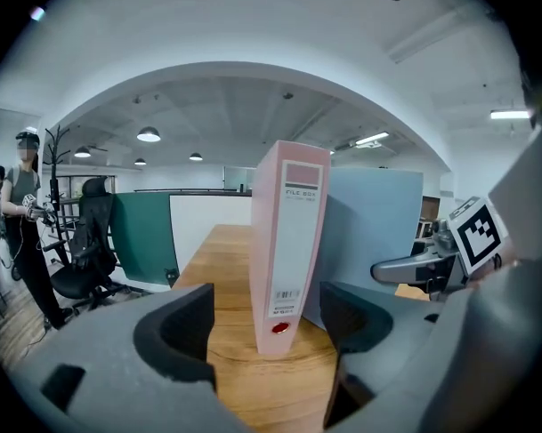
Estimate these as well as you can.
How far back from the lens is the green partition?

approximately 84.7 centimeters

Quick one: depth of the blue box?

approximately 17.4 centimeters

